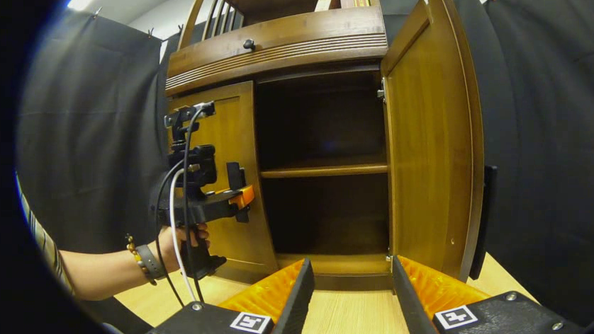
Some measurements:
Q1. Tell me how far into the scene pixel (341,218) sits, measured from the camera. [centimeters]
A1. 91.6 cm

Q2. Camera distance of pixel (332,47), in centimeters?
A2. 41.4 cm

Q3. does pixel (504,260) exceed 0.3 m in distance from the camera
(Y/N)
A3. Y

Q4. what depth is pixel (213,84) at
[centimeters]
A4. 51.9 cm

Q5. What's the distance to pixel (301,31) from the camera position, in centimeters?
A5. 43.1 cm

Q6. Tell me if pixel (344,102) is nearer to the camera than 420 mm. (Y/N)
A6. N

